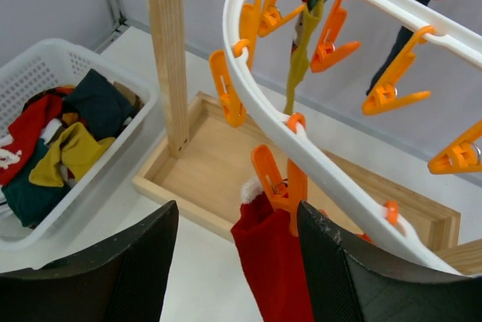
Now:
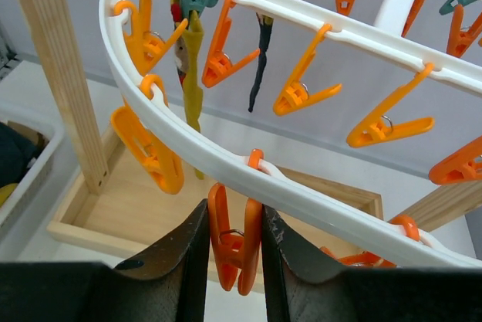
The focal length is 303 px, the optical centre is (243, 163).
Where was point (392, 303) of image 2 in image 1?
on the gripper
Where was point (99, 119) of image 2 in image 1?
[187, 88]
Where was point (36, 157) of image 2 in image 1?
[132, 117]
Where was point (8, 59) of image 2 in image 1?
[119, 23]
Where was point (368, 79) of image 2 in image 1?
[475, 84]
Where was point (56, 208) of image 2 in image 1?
[141, 164]
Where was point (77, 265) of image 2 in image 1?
on the gripper
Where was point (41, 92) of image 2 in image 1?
[142, 57]
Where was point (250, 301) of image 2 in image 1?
hidden
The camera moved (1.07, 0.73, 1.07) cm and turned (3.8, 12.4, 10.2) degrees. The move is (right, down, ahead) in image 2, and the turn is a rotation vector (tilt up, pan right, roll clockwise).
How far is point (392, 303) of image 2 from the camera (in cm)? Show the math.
In image 1: it moves with the camera, so can't triangulate
Estimated depth ≈ 3.2 cm
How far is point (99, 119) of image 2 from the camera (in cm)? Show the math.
In image 1: (187, 88)
Lens distortion: small
Corrected for the turn = (187, 88) rotated by (-3.8, -12.4, -10.2) degrees = (105, 122)
Disparity in x = 105 - 99 = 6 px, too small to triangulate
Estimated depth ≈ 64.7 cm
